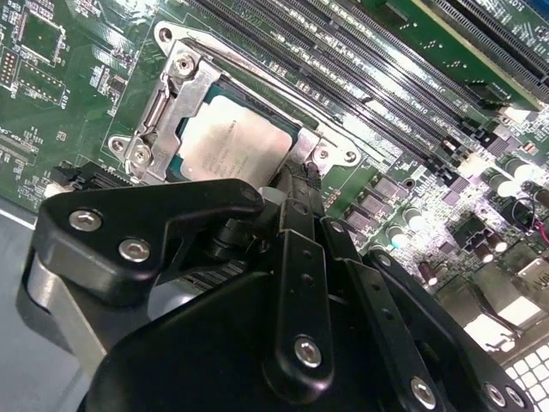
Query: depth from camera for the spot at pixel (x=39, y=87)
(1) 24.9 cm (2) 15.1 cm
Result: (2)
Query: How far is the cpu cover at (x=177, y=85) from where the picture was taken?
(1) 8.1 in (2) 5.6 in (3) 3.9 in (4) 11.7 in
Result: (2)
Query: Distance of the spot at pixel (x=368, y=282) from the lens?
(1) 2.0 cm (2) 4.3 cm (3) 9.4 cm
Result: (3)
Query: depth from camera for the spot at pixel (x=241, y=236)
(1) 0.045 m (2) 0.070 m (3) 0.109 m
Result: (3)
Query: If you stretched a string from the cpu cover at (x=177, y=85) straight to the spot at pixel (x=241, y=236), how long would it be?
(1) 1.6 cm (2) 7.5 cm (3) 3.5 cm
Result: (2)
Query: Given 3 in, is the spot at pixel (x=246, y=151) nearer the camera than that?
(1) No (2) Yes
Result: (1)
